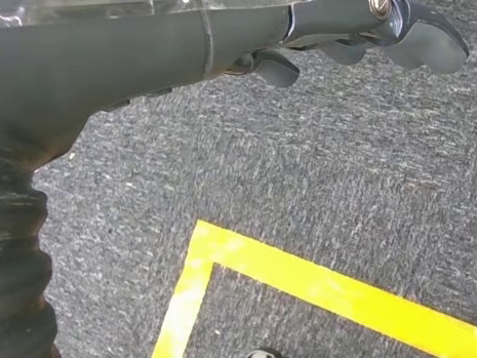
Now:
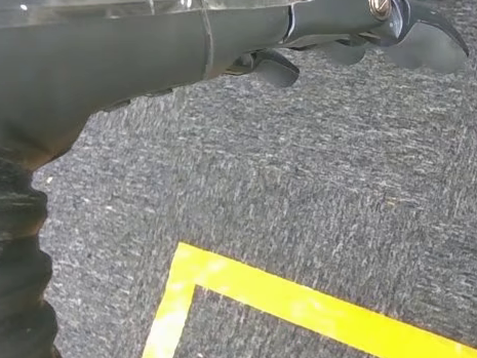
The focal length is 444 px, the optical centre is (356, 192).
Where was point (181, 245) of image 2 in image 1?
[199, 223]
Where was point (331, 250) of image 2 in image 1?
[350, 231]
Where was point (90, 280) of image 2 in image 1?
[111, 255]
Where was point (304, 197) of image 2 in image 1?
[323, 177]
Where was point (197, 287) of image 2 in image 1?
[215, 265]
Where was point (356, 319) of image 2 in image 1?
[373, 300]
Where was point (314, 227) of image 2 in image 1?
[333, 207]
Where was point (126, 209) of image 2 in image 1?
[146, 186]
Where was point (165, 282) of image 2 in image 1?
[184, 259]
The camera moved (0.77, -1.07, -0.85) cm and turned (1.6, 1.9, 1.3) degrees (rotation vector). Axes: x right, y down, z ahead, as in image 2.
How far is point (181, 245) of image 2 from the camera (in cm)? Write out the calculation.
In image 1: (199, 223)
Lens distortion: small
With the camera's turn undone = (199, 223) rotated by (-1.6, -1.9, -1.3) degrees = (183, 240)
Parallax in y = 240 − 245 = -5 px, too small to triangulate
Depth by eye ≈ 77.3 cm
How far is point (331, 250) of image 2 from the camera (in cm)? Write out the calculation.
In image 1: (350, 231)
Lens distortion: small
With the camera's turn undone = (350, 231) rotated by (-1.6, -1.9, -1.3) degrees = (336, 244)
Parallax in y = 244 − 250 = -6 px, too small to triangulate
Depth by eye ≈ 68.8 cm
